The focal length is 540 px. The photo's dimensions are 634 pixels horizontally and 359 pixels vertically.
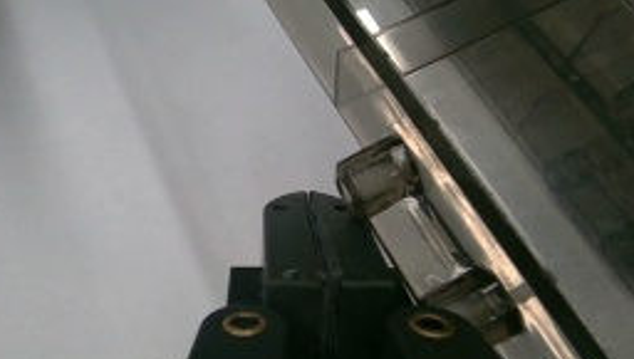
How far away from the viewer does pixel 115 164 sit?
18.3 cm

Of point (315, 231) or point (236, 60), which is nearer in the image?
point (315, 231)

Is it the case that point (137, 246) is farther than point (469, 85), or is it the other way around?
point (469, 85)

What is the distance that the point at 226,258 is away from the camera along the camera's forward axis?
0.557 feet

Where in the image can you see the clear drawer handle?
[414,236]

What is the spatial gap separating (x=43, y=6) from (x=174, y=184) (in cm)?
10.4

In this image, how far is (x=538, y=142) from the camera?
0.590 feet

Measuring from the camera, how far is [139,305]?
0.531ft

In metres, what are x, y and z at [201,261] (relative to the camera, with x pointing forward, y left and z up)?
(0.169, 0.037, -0.026)

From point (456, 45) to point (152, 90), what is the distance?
0.364 ft

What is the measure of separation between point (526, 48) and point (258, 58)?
0.092 meters

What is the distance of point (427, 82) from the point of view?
0.202 metres

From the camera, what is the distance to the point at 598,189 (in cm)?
16.4

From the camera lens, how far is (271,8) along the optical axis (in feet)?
0.696

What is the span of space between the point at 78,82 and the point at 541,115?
6.37 inches

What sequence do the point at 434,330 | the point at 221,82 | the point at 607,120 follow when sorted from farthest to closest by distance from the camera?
the point at 221,82
the point at 607,120
the point at 434,330

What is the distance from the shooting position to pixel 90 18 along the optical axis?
0.695 feet

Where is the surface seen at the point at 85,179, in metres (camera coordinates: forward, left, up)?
(0.180, 0.081, 0.000)
